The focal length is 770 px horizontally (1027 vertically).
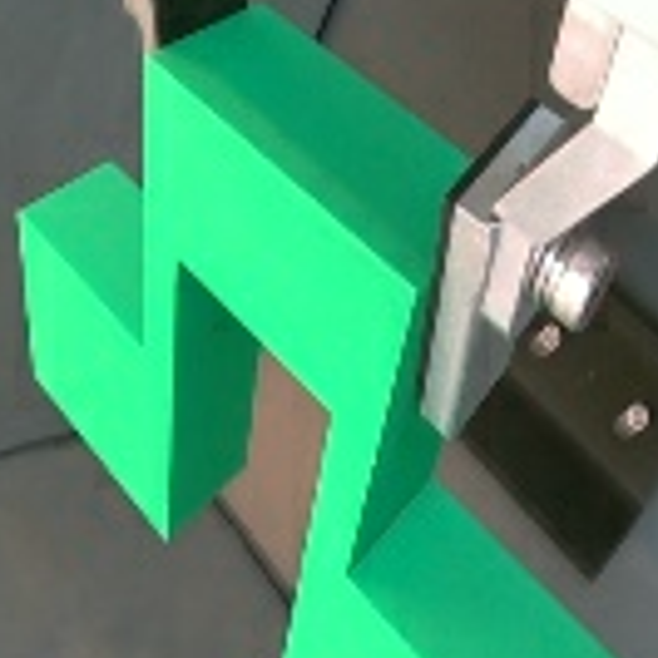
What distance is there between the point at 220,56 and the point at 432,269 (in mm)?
54

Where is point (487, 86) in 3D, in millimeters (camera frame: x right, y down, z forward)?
(84, -96, 426)

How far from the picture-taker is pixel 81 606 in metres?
0.487

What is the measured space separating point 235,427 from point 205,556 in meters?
0.327

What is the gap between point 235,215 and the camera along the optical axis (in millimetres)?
137

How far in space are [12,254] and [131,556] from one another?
167mm

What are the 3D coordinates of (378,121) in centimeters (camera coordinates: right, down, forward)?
(0.8, -2.7, 13.9)

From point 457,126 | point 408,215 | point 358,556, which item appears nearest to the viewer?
point 408,215

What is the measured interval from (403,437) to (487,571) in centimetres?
3.4

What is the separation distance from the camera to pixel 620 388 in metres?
0.384

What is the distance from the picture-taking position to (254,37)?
0.149 metres

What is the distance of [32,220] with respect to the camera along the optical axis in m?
0.193

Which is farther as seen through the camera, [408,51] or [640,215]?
[408,51]

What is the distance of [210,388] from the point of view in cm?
18.1

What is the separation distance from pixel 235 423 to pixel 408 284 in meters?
0.091

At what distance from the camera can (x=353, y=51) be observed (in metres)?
0.467

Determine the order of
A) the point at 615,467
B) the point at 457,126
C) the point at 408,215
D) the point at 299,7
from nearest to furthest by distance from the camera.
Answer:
1. the point at 408,215
2. the point at 615,467
3. the point at 457,126
4. the point at 299,7

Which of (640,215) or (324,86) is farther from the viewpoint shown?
(640,215)

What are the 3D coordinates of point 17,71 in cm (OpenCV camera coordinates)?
(-18.6, -11.5, 45.8)

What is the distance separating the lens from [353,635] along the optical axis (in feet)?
0.505

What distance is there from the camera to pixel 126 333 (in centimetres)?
17.8

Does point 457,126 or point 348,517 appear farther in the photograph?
point 457,126

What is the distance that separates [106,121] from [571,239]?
16.36 inches
